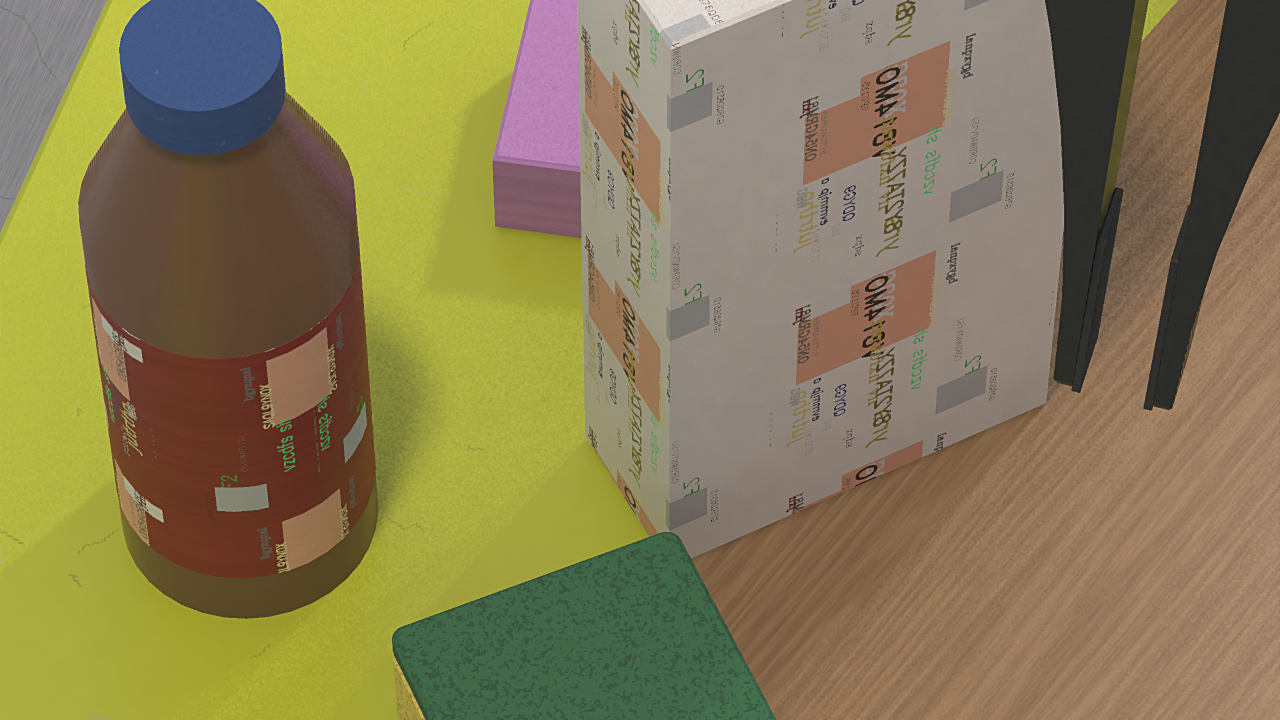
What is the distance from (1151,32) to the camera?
3.941 feet

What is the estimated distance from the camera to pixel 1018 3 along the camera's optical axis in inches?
40.34

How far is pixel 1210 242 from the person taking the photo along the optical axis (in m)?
0.74

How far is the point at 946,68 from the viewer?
102.9cm

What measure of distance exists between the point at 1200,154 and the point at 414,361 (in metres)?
0.44

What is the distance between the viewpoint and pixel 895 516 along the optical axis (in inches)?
44.32

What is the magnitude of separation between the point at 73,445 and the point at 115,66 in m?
0.10

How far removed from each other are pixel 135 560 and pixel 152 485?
39 mm

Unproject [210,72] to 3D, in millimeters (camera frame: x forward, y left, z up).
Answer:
(1002, 79, 53)

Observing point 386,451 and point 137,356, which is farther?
point 386,451

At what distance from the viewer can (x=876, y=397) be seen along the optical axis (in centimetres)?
110.7

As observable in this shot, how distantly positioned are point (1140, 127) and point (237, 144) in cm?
25.6

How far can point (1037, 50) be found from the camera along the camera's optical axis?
3.411ft

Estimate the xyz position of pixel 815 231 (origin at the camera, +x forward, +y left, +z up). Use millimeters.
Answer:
(1049, -34, 25)

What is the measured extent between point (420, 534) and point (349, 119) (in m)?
0.11

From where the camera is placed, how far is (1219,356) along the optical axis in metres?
1.15

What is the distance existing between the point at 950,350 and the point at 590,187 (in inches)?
3.58

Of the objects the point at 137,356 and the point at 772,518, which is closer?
the point at 137,356

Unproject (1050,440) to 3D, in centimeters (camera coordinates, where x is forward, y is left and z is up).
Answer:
(113.7, -8.5, -1.7)

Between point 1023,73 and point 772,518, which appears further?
point 772,518

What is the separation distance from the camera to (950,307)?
1094 millimetres
